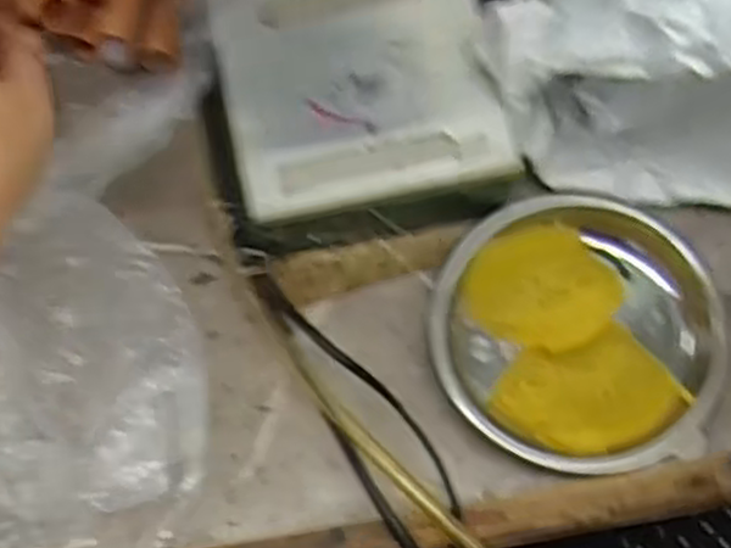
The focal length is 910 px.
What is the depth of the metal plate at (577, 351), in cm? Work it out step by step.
Edges: (426, 334), (725, 334)
True size ≈ 14.0 cm
Size in the image = 725 − 426 = 299 px
Depth = focal length × true size / size in the image = 910 × 14.0 / 299 = 42.6 cm
